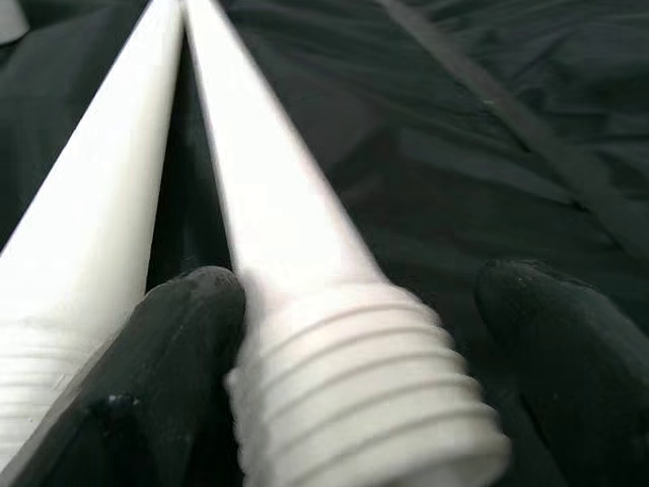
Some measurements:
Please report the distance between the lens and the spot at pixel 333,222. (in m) Close to 0.113 m.
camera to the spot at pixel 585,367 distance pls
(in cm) Maybe 6.5 cm.
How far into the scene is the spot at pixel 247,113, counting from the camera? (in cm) Roughly 15.4 cm.
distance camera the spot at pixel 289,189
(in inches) It's roughly 4.8 in from the lens.
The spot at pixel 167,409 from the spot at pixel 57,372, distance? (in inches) 1.5 in
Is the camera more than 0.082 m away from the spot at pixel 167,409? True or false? false
